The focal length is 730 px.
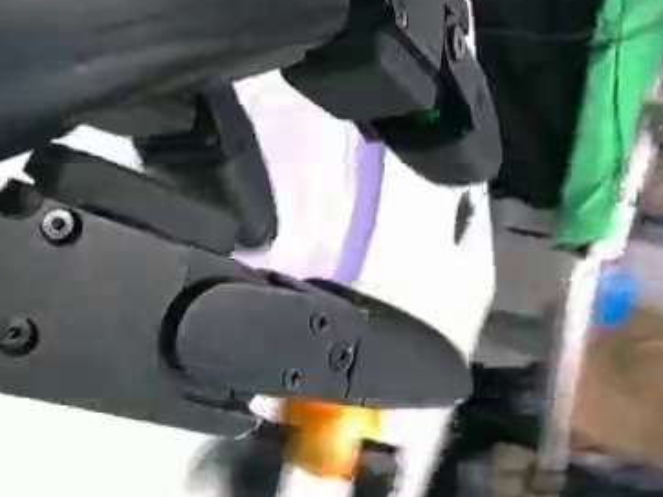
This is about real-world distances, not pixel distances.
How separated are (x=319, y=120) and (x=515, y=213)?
74.7 centimetres

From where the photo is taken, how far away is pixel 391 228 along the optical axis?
1.834ft

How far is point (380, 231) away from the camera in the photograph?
0.541m

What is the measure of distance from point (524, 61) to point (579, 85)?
0.077 metres

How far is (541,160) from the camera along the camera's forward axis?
1008mm

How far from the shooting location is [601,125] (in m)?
0.938

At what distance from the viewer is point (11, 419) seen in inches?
10.11

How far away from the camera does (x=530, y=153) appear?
1.004 m

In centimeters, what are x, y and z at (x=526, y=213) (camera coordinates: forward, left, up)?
(109.0, -29.7, 5.4)

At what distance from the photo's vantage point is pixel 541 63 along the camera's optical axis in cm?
90.4

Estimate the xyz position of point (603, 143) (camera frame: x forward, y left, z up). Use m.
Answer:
(0.960, -0.369, 0.142)

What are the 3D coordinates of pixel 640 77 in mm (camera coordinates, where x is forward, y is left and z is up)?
(1100, -483, 268)

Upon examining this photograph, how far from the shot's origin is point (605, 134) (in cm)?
95.2

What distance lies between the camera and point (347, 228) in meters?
0.453
